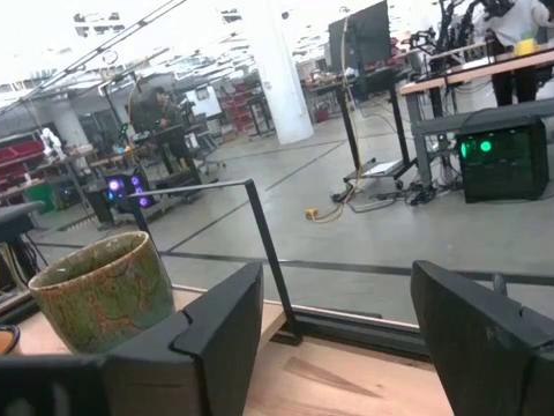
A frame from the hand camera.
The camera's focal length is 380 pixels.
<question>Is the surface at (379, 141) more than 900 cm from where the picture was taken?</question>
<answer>no</answer>
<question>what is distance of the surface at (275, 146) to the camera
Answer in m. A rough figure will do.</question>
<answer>5.86 m</answer>
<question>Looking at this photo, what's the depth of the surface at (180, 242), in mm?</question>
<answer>3674 mm</answer>
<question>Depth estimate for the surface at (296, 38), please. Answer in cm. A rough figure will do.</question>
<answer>553 cm</answer>
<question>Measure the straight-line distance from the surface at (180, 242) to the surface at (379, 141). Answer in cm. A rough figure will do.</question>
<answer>239 cm</answer>
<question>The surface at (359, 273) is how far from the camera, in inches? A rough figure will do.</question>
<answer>84 in</answer>
